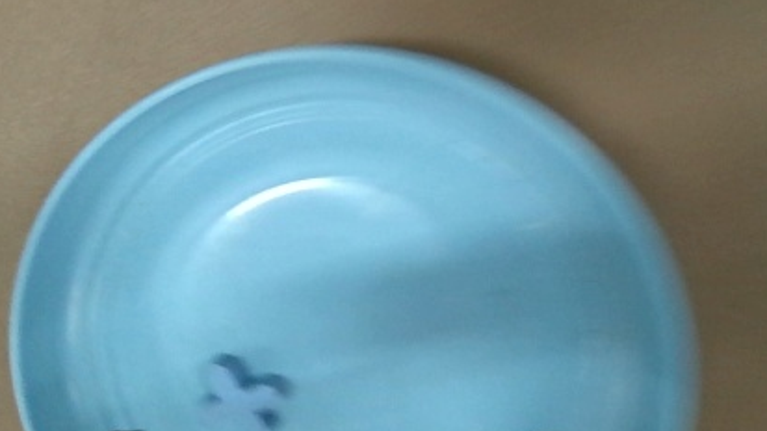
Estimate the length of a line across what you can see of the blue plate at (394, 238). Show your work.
Real size ≈ 19.9 cm
Edge pixels: (10, 346), (695, 346)
Apparent size = 695 - 10 = 685 px
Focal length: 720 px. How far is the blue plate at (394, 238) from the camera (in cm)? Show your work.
Distance = focal length × real size / apparent size = 720 × 19.9 / 685 = 20.9 cm
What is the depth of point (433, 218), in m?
0.217
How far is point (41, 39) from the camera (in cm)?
22.0
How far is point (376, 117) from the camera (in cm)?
20.7
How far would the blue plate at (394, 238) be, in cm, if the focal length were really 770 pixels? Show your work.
Distance = focal length × real size / apparent size = 770 × 19.9 / 685 = 22.4 cm
